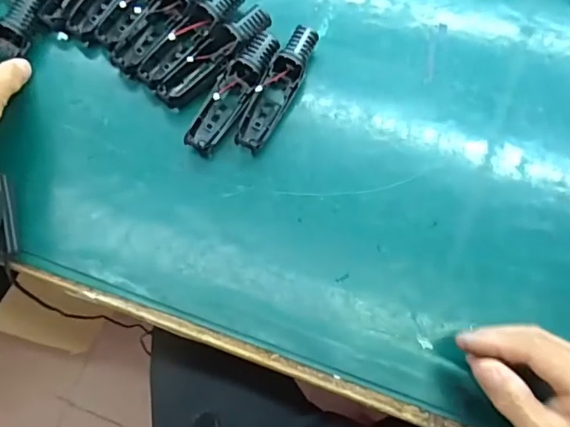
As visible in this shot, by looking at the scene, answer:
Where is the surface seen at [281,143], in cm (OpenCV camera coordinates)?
(-0.3, -6.2, 45.1)

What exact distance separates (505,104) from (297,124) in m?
0.19

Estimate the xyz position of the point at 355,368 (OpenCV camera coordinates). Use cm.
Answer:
(5.6, 12.3, 40.1)

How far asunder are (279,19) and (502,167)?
0.24 m

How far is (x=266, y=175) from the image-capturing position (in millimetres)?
447

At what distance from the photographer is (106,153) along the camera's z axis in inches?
17.80

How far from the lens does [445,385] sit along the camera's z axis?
1.313 ft

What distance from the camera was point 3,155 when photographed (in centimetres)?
44.6

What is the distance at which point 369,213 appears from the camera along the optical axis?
435 millimetres

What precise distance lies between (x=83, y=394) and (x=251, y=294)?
910 millimetres

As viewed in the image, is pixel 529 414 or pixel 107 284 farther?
pixel 107 284

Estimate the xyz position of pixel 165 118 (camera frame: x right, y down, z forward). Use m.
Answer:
(-0.109, -0.087, 0.461)

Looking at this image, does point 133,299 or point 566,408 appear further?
point 133,299

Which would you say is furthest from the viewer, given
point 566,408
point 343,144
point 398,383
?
point 343,144

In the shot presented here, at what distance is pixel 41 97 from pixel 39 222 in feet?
0.38

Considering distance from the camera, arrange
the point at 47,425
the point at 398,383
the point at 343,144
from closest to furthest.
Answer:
the point at 398,383
the point at 343,144
the point at 47,425

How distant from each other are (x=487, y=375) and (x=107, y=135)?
0.36 meters

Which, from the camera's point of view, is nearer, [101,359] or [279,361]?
[279,361]

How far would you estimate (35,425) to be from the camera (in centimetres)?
110.8

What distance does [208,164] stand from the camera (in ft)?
1.47

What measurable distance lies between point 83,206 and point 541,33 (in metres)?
0.45

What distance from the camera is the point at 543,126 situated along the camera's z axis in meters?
0.46

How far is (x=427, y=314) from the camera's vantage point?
1.352 ft
